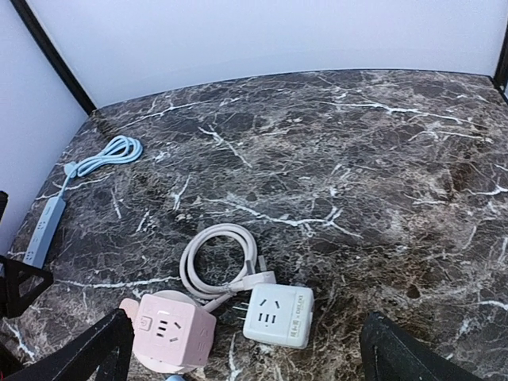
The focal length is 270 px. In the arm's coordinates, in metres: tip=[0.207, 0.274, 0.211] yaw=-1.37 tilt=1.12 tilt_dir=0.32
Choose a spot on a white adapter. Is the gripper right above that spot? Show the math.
White adapter: at (278, 317)
Spot straight below the gripper: (297, 355)
Gap right in the image ≈ -0.009 m
Gap up in the image ≈ 0.034 m
Image right, in the arm's axes = (cos(yaw), sin(yaw)) = (cos(-1.37), sin(-1.37)) = (0.199, -0.980)
Image up, in the arm's axes = (-sin(yaw), cos(yaw)) = (0.980, 0.199)
Move = gap right × image right + gap up × image up = -0.009 × (0.199, -0.980) + 0.034 × (0.980, 0.199) = (0.032, 0.016) m
Target = tip + move = (0.207, 0.274) + (0.032, 0.016) = (0.239, 0.290) m
Distance to move = √(0.032² + 0.016²) = 0.036 m
Lined up (within 0.02 m)? 0.036 ≥ 0.02, so no
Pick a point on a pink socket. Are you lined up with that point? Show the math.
Pink socket: at (171, 334)
Spot straight below the gripper: (297, 355)
Gap right in the image ≈ -0.099 m
Gap up in the image ≈ 0.014 m
Image right, in the arm's axes = (cos(yaw), sin(yaw)) = (cos(-1.37), sin(-1.37)) = (0.199, -0.980)
Image up, in the arm's axes = (-sin(yaw), cos(yaw)) = (0.980, 0.199)
Move = gap right × image right + gap up × image up = -0.099 × (0.199, -0.980) + 0.014 × (0.980, 0.199) = (-0.006, 0.100) m
Target = tip + move = (0.207, 0.274) + (-0.006, 0.100) = (0.201, 0.374) m
Distance to move = √((-0.006)² + 0.100²) = 0.100 m
Lined up (within 0.02 m)? 0.100 ≥ 0.02, so no
